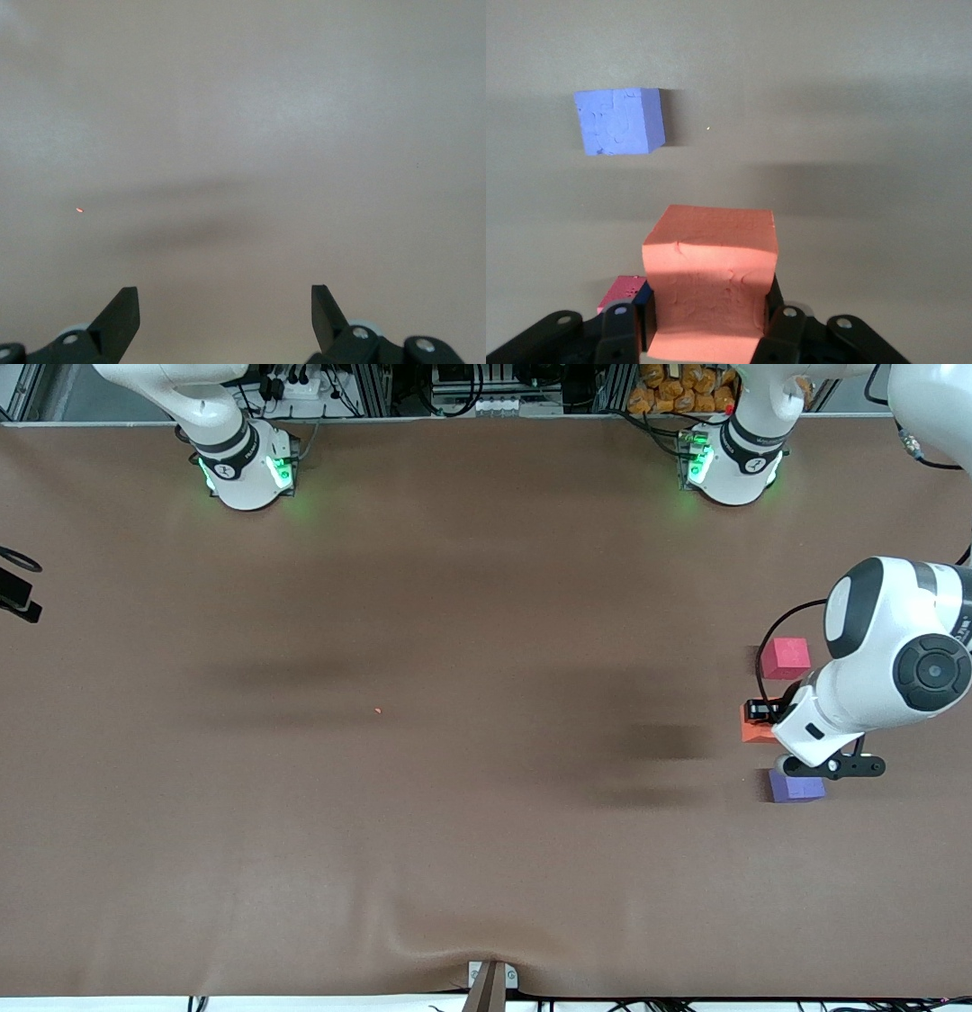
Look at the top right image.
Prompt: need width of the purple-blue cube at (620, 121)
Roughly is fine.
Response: 8 cm

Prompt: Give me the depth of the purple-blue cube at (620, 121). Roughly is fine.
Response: 26 cm

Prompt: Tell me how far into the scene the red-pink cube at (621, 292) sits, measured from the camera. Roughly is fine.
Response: 36 cm

